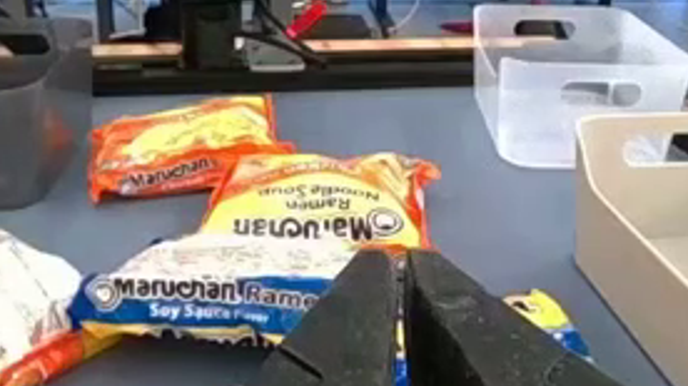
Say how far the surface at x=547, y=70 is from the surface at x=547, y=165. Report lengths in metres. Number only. 0.071
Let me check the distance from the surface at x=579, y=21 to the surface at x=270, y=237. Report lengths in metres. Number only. 0.441
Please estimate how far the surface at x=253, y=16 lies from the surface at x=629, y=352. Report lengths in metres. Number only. 0.512
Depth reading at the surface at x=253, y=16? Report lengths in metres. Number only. 0.773
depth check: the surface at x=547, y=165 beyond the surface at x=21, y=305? yes
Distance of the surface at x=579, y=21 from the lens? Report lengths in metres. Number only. 0.739
